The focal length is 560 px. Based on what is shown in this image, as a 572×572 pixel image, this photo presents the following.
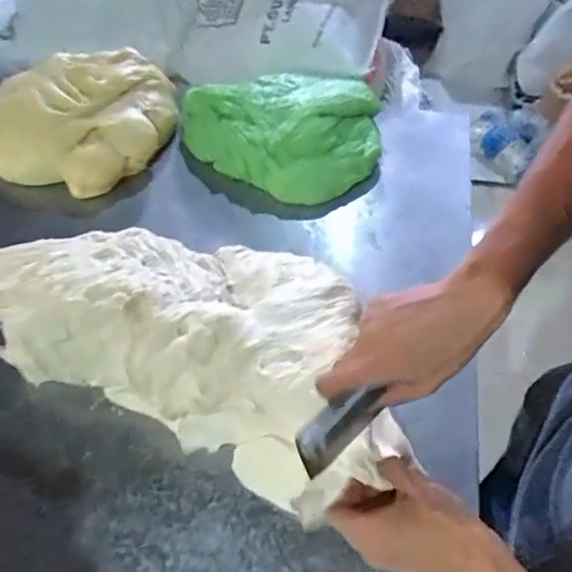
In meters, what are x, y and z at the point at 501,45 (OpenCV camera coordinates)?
(0.866, -0.963, 2.205)

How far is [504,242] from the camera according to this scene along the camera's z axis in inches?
15.67

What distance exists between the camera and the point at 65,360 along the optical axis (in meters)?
0.535

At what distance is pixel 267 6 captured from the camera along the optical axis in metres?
0.938

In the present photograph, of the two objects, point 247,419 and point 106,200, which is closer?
point 247,419

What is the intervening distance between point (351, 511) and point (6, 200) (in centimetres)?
61.9

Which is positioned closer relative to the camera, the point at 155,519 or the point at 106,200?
the point at 155,519

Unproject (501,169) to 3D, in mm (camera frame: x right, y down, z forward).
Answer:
(727, -392, 1861)

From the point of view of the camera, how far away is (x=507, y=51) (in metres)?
2.210

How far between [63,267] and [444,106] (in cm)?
206.6

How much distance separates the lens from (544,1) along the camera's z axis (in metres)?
2.106

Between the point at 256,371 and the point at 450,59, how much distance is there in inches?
83.19

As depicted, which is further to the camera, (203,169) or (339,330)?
(203,169)

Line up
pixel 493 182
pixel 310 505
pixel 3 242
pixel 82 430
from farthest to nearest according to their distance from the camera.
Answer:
pixel 493 182
pixel 3 242
pixel 82 430
pixel 310 505

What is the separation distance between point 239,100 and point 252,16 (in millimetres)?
257

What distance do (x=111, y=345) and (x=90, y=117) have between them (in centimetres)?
38.3

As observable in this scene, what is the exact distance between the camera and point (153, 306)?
1.722 ft

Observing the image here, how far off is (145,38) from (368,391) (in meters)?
0.904

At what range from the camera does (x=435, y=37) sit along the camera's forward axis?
2.199 meters

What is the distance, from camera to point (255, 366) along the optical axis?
516 mm

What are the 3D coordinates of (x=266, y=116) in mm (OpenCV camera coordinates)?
(-27, -237, 775)

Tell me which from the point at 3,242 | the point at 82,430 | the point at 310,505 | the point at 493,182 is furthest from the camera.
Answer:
the point at 493,182

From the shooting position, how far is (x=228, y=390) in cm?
51.5
